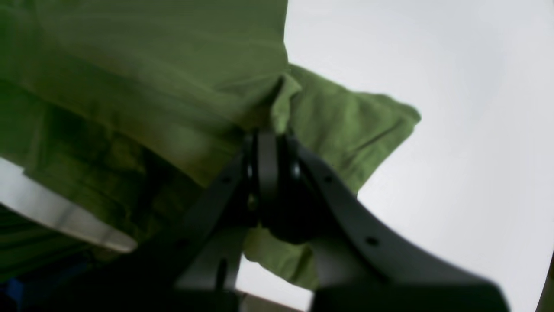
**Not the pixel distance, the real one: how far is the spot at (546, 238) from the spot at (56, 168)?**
470 mm.

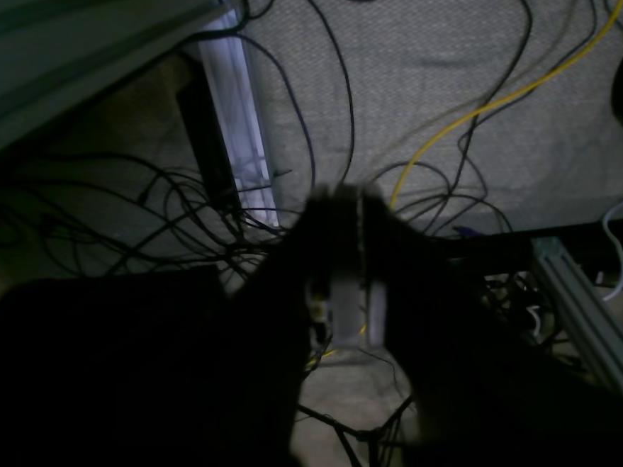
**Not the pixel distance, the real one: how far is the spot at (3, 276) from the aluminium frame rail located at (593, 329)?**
1139 mm.

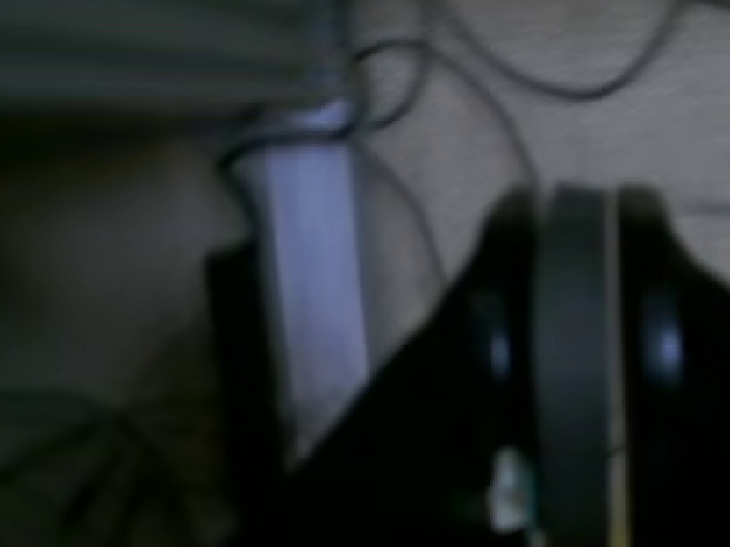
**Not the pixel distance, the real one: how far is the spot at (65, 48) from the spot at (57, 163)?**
437 mm.

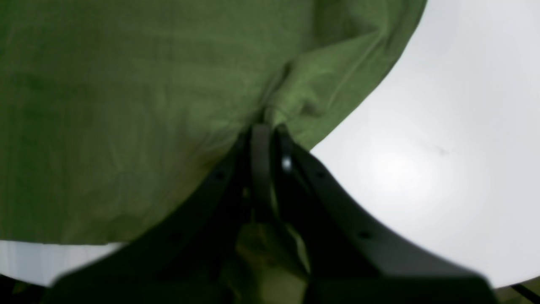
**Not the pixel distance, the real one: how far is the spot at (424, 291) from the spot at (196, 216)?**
55 mm.

